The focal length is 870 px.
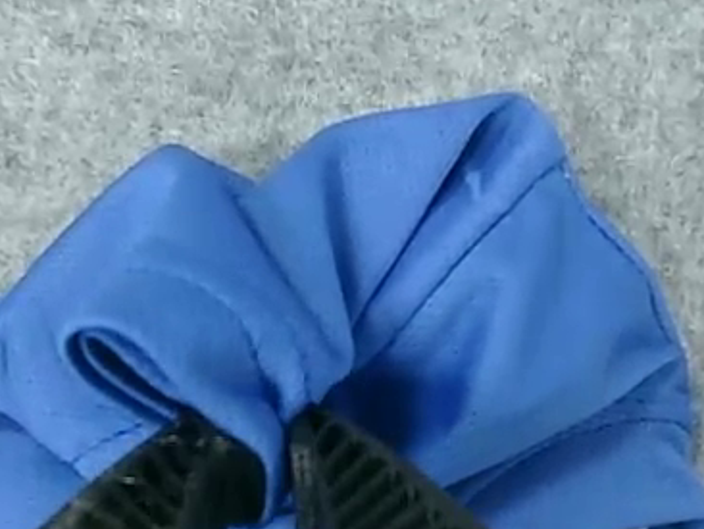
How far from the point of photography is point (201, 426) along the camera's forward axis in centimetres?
12.5

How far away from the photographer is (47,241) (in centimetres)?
16.9

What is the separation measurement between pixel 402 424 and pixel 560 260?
0.039m

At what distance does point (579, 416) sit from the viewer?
0.486 feet

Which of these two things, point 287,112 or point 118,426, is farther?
point 287,112

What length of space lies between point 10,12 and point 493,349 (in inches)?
4.74

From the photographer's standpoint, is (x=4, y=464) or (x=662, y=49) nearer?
(x=4, y=464)

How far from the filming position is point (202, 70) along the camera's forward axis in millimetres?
181

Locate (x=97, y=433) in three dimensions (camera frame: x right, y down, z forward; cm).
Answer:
(-4.0, 2.7, 13.5)

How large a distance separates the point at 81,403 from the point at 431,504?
6.1 cm

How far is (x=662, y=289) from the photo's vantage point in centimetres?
17.6

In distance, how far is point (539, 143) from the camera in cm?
15.3

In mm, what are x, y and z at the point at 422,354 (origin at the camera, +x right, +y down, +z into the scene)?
(12, 15, 148)

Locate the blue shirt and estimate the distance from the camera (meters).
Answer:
(458,301), 0.149 meters

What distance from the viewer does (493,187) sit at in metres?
0.152

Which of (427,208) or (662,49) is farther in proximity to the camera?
(662,49)

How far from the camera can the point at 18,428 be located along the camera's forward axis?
14.5cm
